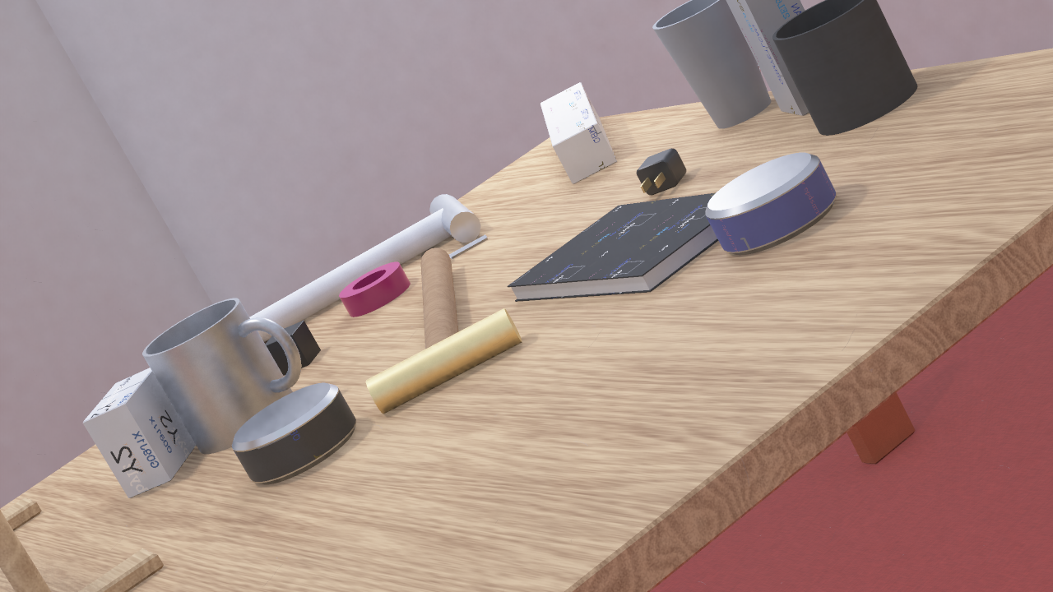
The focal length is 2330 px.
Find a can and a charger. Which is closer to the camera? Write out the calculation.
Can: at (294, 433), depth ≈ 159.6 cm
Charger: at (661, 172), depth ≈ 181.1 cm
Compare the depths: 159.6 < 181.1
Answer: can
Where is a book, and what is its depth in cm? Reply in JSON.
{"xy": [623, 252], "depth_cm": 166.3}
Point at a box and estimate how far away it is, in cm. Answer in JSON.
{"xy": [140, 433], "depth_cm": 174.7}
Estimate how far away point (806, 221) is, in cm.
153.8
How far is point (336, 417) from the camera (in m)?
1.614
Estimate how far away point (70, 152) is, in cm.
559.9
